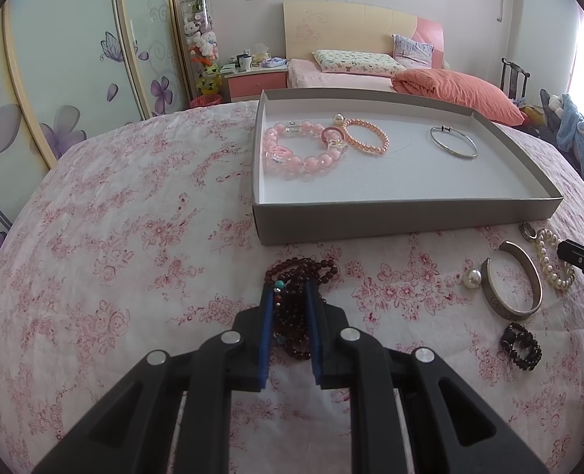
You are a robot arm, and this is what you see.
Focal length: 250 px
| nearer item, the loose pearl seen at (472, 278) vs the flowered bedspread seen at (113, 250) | loose pearl |
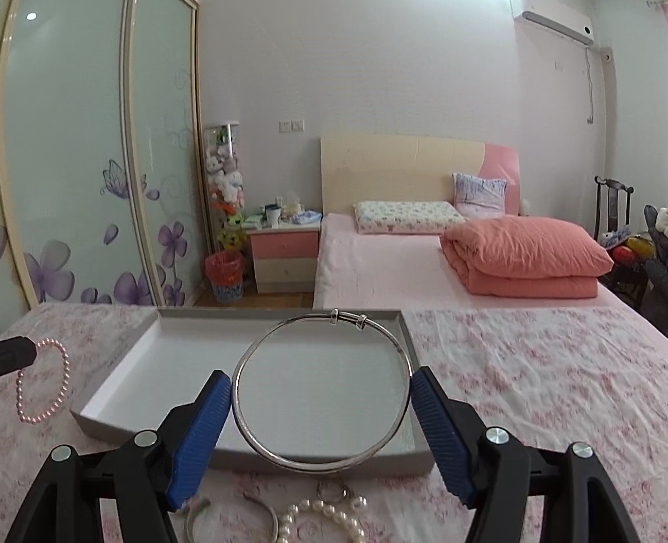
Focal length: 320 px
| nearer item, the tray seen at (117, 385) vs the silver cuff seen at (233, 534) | silver cuff |
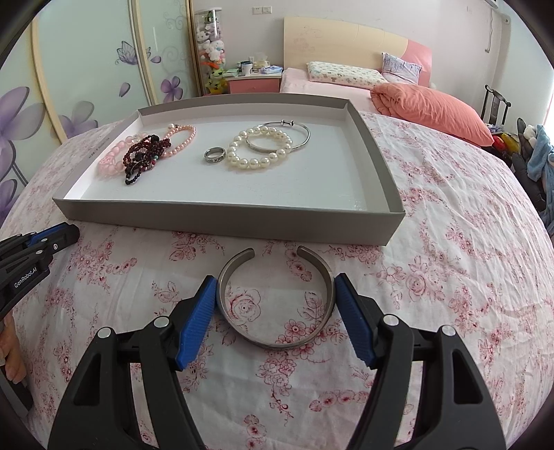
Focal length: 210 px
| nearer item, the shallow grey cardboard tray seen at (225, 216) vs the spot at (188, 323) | spot at (188, 323) |
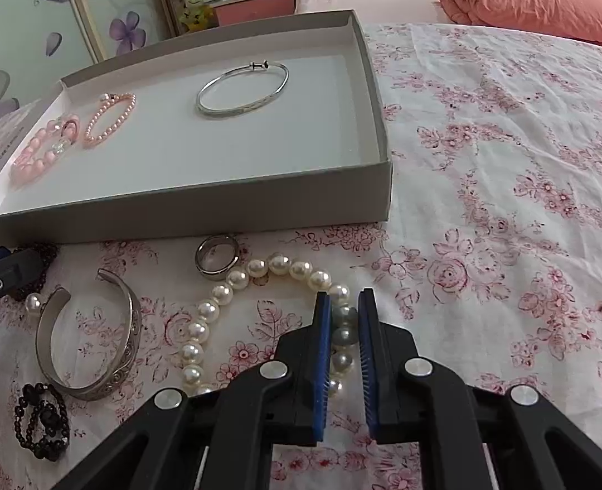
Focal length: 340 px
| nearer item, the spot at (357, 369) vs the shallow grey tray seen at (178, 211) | spot at (357, 369) |
